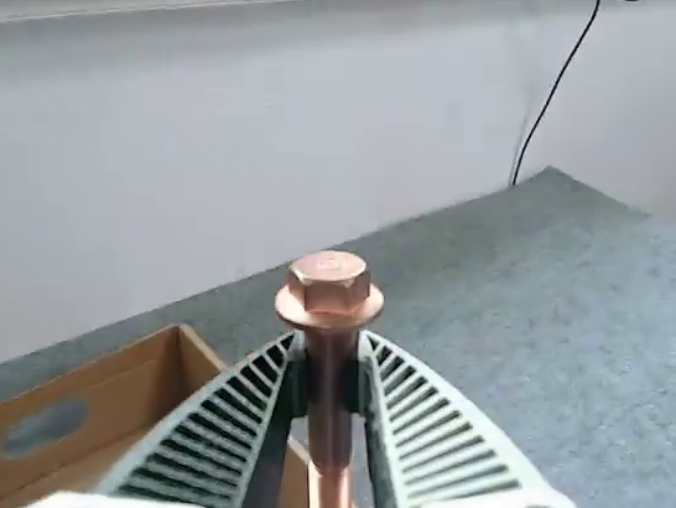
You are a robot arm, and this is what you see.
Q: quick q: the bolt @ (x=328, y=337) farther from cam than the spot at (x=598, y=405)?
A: no
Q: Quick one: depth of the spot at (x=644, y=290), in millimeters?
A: Depth: 469 millimeters.
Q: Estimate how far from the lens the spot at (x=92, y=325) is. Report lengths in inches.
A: Around 17.2 inches.
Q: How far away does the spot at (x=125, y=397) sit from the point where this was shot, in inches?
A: About 12.7 inches from the camera.
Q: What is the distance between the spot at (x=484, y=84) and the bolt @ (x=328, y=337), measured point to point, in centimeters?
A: Straight line: 51.5 centimeters.
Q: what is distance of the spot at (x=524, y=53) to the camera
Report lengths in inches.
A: Maybe 22.7 inches.
